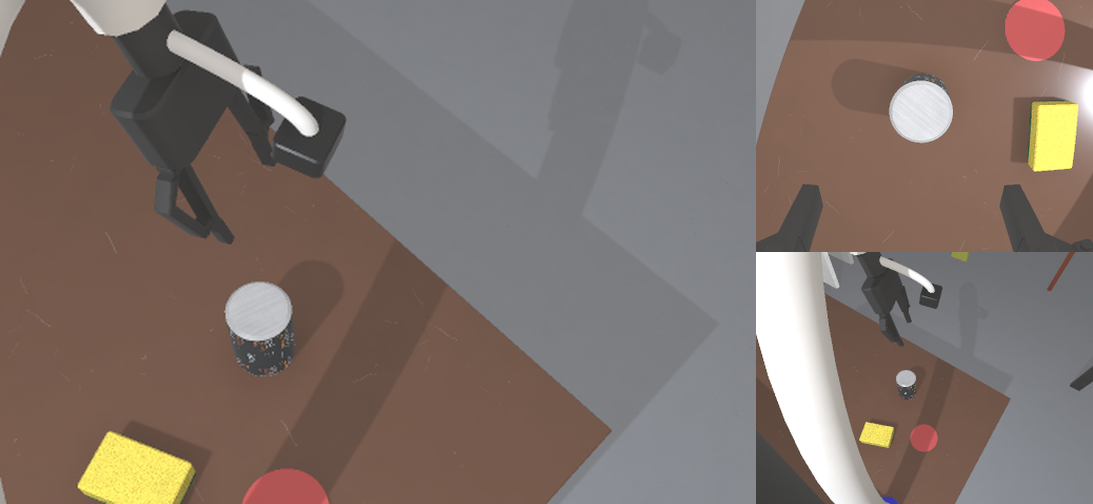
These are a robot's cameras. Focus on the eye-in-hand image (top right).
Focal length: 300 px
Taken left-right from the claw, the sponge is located 207 millimeters right.
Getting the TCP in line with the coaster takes 185 millimeters right and 2 millimeters up.
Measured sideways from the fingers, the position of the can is 11 millimeters right.
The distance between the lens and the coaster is 425 millimeters.
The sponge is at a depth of 412 millimeters.
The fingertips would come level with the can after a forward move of 216 millimeters.
